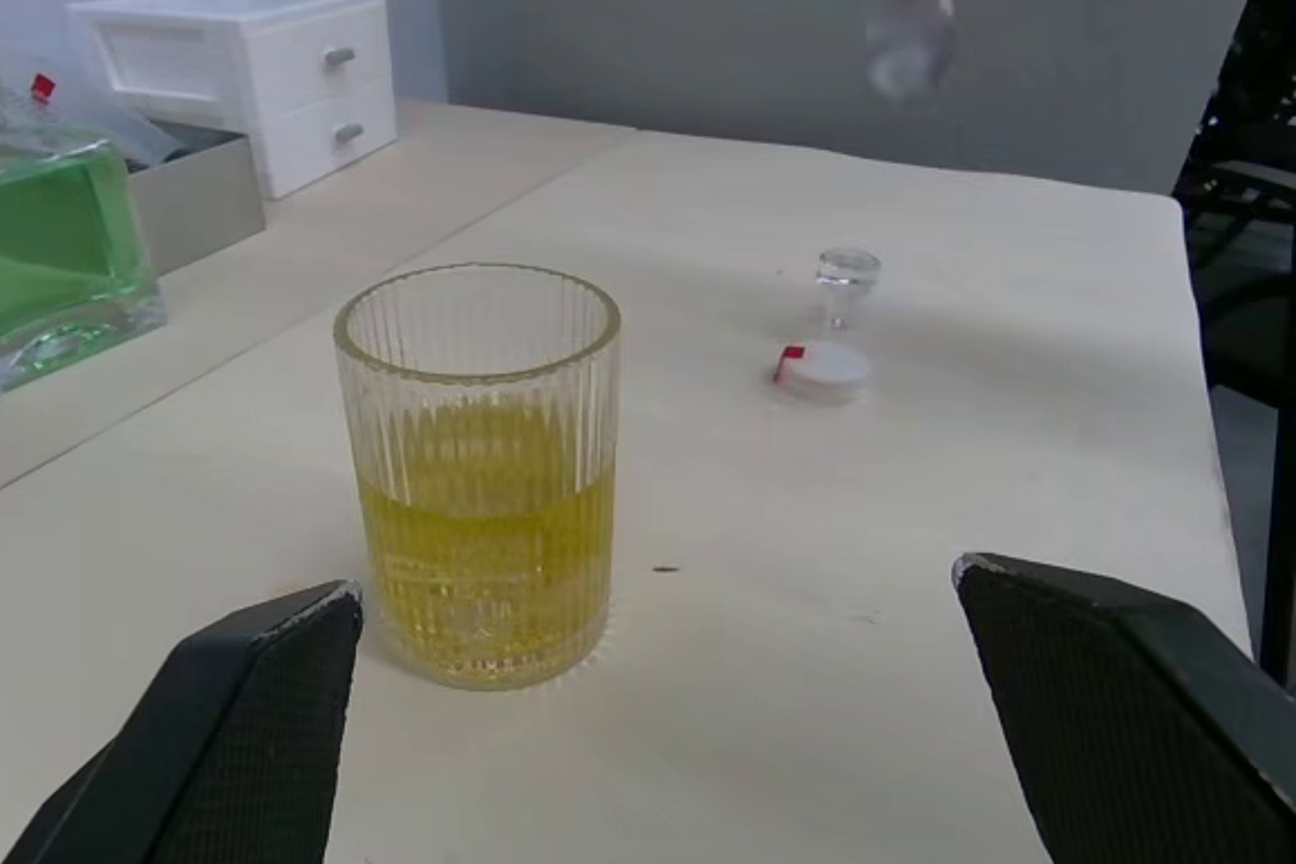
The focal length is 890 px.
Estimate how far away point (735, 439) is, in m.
0.348
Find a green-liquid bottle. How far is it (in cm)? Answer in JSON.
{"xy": [1, 227], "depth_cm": 35.4}
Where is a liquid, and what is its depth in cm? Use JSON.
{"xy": [486, 549], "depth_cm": 21.8}
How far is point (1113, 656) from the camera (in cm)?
7.3
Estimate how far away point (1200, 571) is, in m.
0.283
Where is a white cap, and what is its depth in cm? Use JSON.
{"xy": [827, 370], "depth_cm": 37.7}
